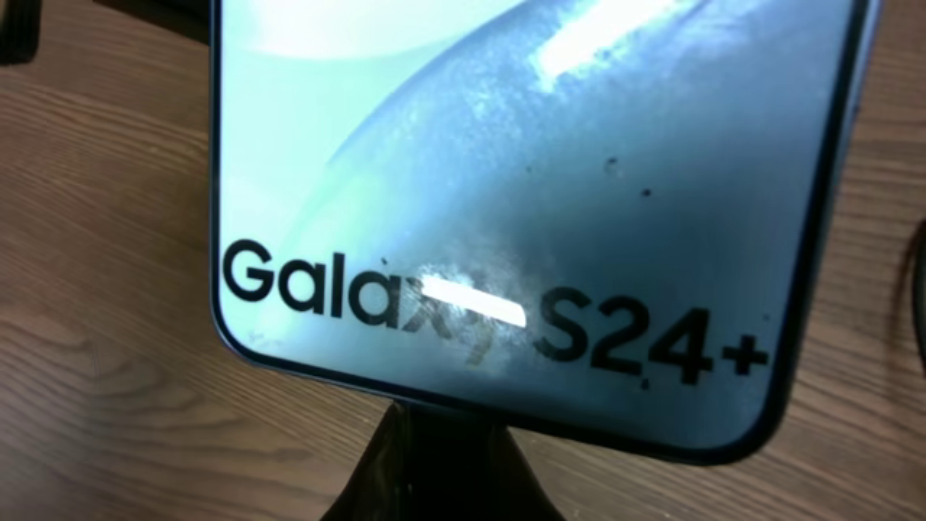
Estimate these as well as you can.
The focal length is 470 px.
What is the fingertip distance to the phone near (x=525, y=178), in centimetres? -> 6.1cm
